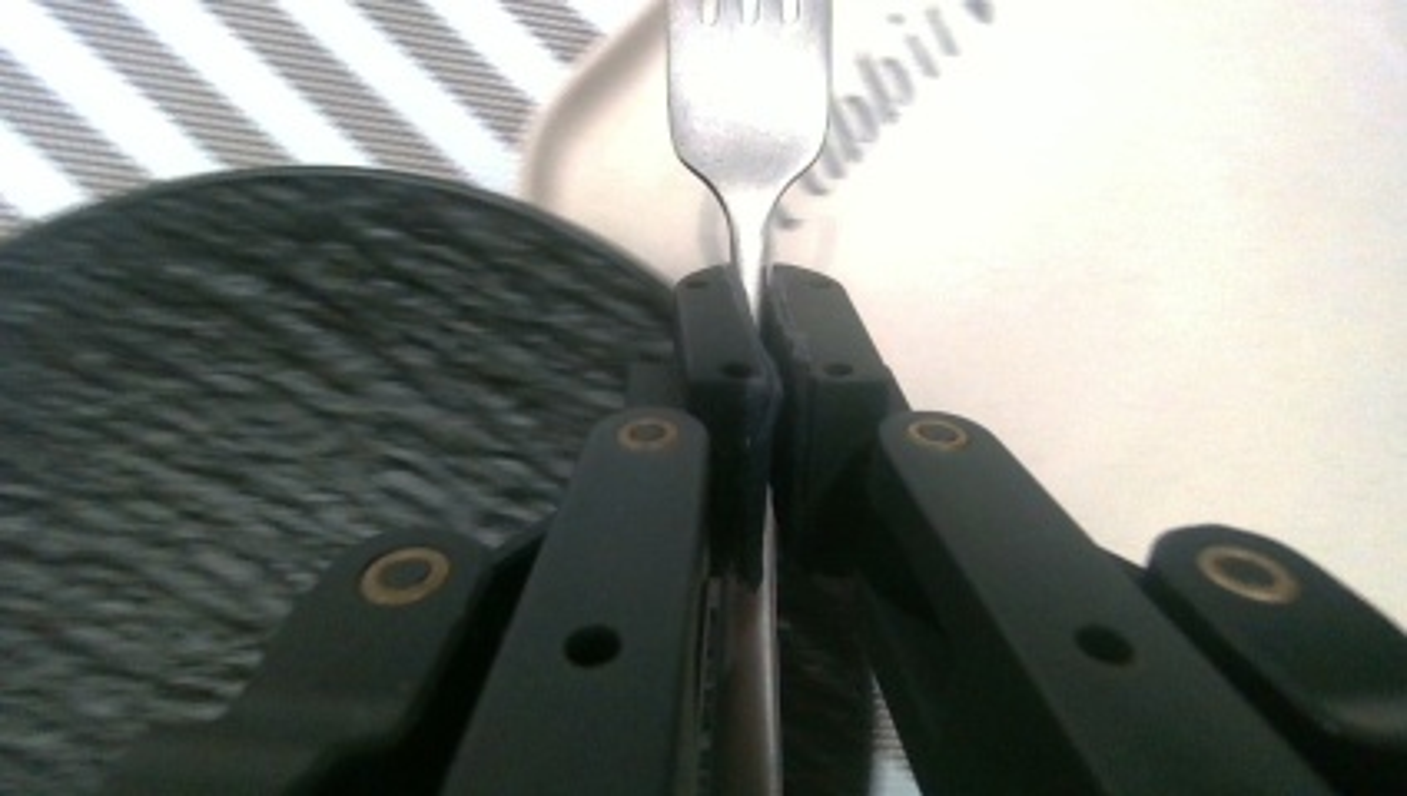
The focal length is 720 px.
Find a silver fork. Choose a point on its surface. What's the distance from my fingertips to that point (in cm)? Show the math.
Where the fingertips would meet: pixel (735, 367), depth ≈ 10.8 cm
Silver fork: pixel (748, 54), depth ≈ 10.3 cm
Ahead = object depth - fingertip depth = 10.3 - 10.8 = -0.5 cm
Right of the fingertips ≈ 0.2 cm
Down from the fingertips ≈ -4.5 cm
Distance = √(ahead² + right² + down²) = √((-0.5)² + 0.2² + (-4.5)²) = 4.5 cm
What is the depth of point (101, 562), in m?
0.135
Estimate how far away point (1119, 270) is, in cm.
17.7
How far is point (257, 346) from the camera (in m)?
0.136
